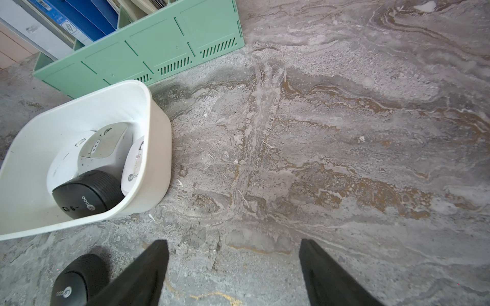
Moving straight along its axis, the tool tip reaches the level of the black mouse located at column 80, row 281 after 48 millimetres.
In the left-right direction, the black mouse located at column 80, row 281 is displaced from the claw by 176 millimetres to the left.
The off-center distance of the white storage box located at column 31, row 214 from the gripper centerline is 292 millimetres to the left.
From the wrist cam's viewpoint, getting the tool on the black mouse located at column 80, row 281 means going down.
The fingertips would draw even with the white storage box after a forward move of 115 millimetres.
